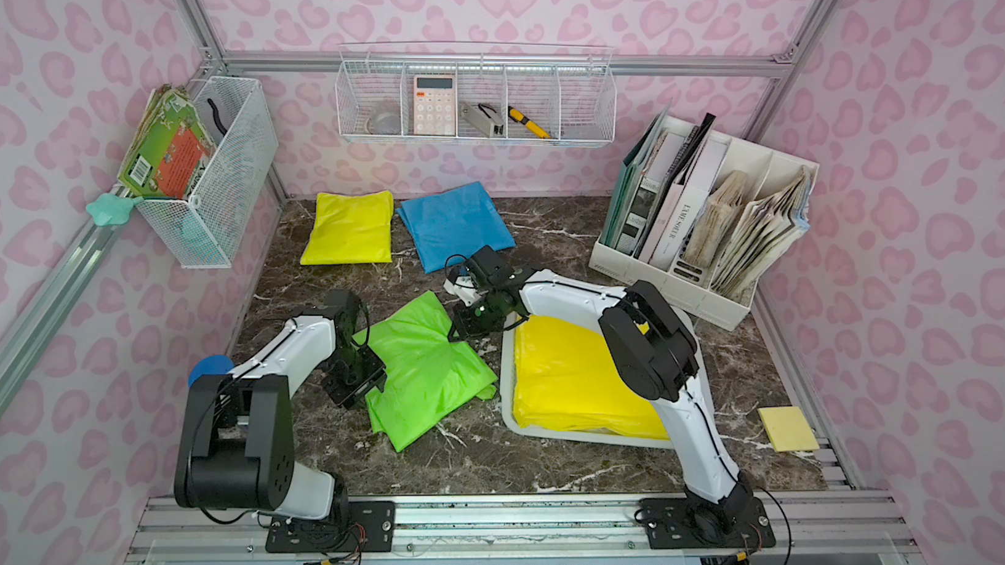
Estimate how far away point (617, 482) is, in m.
0.792
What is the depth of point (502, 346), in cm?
84.4
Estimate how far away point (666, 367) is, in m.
0.573
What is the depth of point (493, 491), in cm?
78.9
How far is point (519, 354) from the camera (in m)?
0.858
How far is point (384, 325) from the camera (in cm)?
96.3
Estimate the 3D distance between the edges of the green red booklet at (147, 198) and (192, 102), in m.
0.177
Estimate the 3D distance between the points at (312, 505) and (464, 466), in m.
0.291
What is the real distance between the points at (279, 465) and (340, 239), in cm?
70.9
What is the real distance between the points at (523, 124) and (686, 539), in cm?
80.5
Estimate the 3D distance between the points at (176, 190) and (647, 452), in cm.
93.2
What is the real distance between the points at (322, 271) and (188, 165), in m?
0.381
